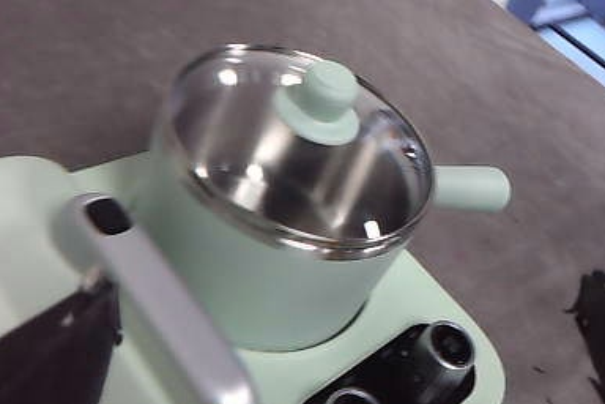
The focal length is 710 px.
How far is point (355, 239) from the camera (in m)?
0.348
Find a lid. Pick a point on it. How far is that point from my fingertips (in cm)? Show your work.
Where the fingertips would meet: at (356, 297), depth: about 12.3 cm
Lid: at (287, 144), depth: about 36.8 cm
Ahead = object depth - fingertip depth = 36.8 - 12.3 = 24.5 cm
Right of the fingertips: about -3.4 cm
Down from the fingertips: about -2.0 cm
Total distance = sqrt(ahead^2 + right^2 + down^2) = sqrt(24.5^2 + (-3.4)^2 + (-2.0)^2) = 24.8 cm
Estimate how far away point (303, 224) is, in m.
0.347
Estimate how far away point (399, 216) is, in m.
0.377
